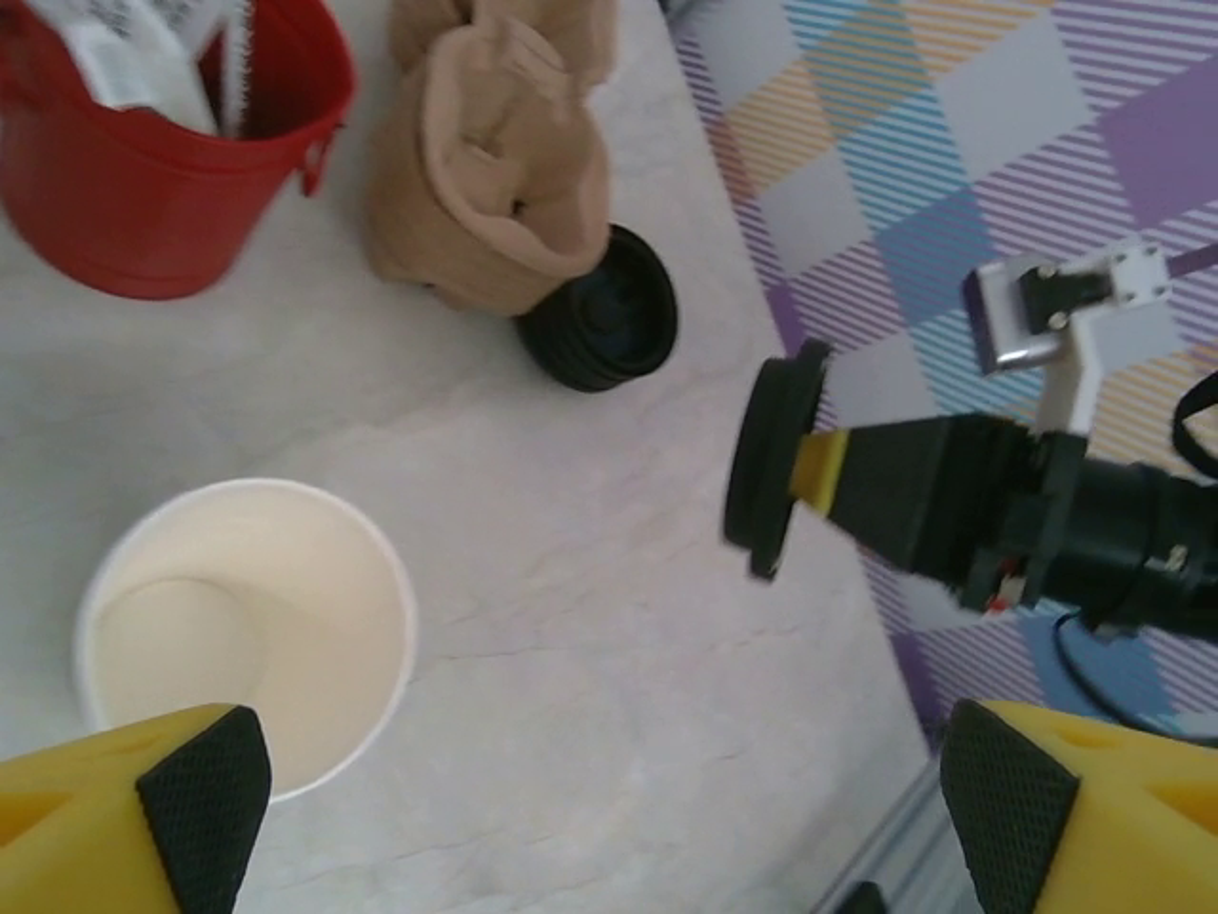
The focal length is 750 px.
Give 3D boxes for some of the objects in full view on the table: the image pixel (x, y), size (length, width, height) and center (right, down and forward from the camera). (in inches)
1. brown fabric bag: [490, 185], [4.5, 4.4, 4.1], [-2.7, -5.0, 14.8] in

